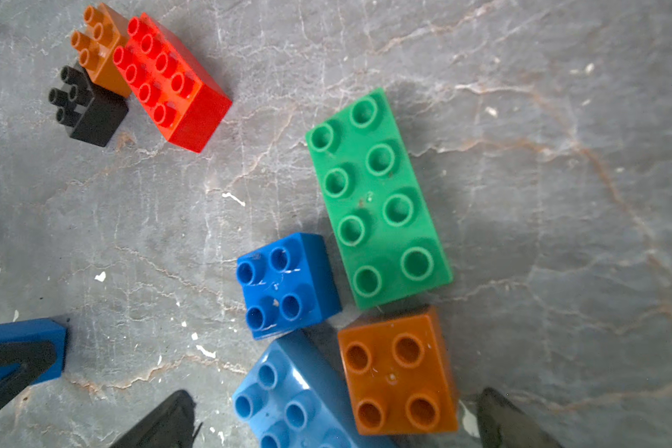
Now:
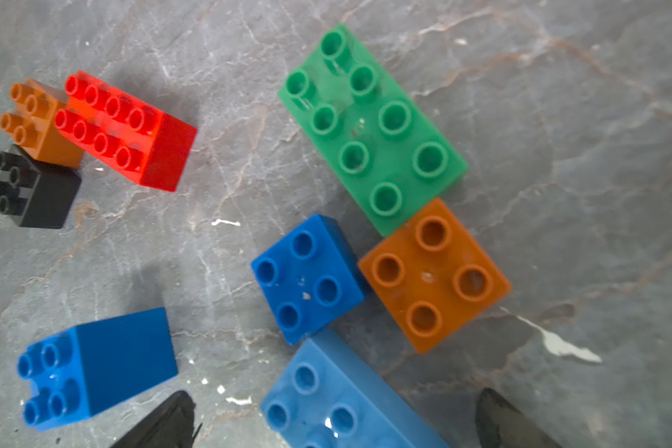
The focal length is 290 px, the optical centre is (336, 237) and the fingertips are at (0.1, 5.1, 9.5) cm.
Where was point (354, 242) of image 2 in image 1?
[334, 261]
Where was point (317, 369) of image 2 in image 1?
[277, 369]
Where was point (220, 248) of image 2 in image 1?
[223, 219]
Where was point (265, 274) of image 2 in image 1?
[244, 275]
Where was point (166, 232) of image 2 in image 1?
[184, 186]
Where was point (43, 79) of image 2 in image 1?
[117, 1]
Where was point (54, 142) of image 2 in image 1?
[110, 72]
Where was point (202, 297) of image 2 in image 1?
[199, 255]
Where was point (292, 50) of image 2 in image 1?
[333, 57]
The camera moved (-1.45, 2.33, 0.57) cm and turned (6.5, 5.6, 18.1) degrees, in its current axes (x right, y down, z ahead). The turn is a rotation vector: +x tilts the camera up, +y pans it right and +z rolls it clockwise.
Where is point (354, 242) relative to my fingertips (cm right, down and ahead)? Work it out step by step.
Same point in image 1: (334, 261)
Lens distortion: small
Without the rotation = (334, 261) rotated by (-6.5, -5.6, -18.1) degrees = (319, 298)
Shift in y = 298 - 242 = 56 px
Pixels from centre = 298 - 237 = 61 px
Depth = (focal length · move down - pixels from centre · move ahead) / shift = (290 · 2.33 - 61 · 0.57) / 56 = (675.7 - 34.77) / 56 = 640.93 / 56 = 11.4 cm
Right of the camera = (x - centre x) · depth / focal length = (354 - 336) · 11.4 / 290 = 0.7 cm
Down from the camera = (y - centre y) · depth / focal length = (242 - 237) · 11.4 / 290 = 0.2 cm
Offset = (right, down, depth) - fingertips = (0.7, 0.2, 11.4) - (0.1, 5.1, 9.5) = (0.6, -4.9, 1.9) cm
Between the fingers? no
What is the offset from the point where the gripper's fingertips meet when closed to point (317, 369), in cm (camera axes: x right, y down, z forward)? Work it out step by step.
Same point in image 1: (277, 369)
Lens distortion: small
Without the rotation = (277, 369) rotated by (-6.5, -5.6, -18.1) degrees = (296, 431)
Shift in y = 431 - 369 = 62 px
Pixels from centre = 431 - 237 = 194 px
Depth = (focal length · move down - pixels from centre · move ahead) / shift = (290 · 2.33 - 194 · 0.57) / 62 = (675.7 - 110.58) / 62 = 565.12 / 62 = 9.1 cm
Right of the camera ≈ -0.6 cm
Down from the camera ≈ 3.9 cm
Offset = (right, down, depth) - fingertips = (-0.6, 3.9, 9.1) - (0.1, 5.1, 9.5) = (-0.7, -1.2, -0.4) cm
Between the fingers? maybe
